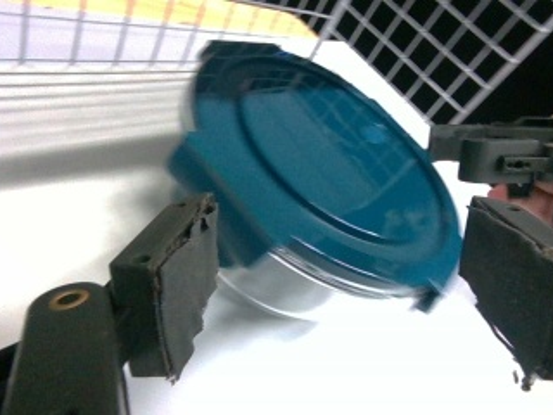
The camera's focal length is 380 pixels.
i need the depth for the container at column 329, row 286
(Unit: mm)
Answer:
131 mm.
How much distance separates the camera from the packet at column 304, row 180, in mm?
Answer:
No packet in view, so I can't say.
